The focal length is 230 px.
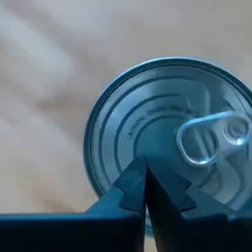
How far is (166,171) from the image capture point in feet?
0.282

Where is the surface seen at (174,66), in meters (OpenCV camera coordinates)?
(0.026, -0.032, 0.122)

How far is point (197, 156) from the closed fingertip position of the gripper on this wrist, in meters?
0.035

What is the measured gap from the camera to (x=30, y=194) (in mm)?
160

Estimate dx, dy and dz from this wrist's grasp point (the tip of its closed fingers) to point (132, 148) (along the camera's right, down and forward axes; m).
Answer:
(-0.007, -0.005, 0.026)

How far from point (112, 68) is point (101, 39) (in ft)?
0.059

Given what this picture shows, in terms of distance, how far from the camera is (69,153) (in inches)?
5.87

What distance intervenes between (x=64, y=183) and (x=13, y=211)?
0.158 feet

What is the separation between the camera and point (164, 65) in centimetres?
12.4

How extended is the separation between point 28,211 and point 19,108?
0.074 meters

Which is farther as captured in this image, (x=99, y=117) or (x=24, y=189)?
(x=24, y=189)

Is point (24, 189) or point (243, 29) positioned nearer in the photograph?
point (243, 29)

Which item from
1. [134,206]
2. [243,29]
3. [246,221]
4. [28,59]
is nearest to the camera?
[246,221]

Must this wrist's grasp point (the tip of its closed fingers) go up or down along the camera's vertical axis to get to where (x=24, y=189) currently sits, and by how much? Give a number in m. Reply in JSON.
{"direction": "down", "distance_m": 0.026}

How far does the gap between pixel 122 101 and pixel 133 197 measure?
0.245 feet

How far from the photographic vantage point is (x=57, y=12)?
137 millimetres

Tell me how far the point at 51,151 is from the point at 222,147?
106 mm

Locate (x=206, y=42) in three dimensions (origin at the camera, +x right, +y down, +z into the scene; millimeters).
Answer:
(43, -45, 123)

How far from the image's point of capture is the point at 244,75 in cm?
12.1

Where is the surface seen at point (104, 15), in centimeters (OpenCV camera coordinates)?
(-1.2, -6.4, 13.1)

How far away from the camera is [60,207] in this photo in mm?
156

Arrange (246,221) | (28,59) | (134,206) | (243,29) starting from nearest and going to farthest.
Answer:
(246,221), (134,206), (243,29), (28,59)

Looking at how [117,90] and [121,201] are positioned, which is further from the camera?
[117,90]

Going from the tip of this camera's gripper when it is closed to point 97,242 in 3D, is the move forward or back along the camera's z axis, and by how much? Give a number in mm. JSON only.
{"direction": "back", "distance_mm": 73}

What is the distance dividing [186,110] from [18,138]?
0.112 m

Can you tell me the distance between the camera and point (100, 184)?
142 mm

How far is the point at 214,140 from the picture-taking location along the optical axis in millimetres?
124
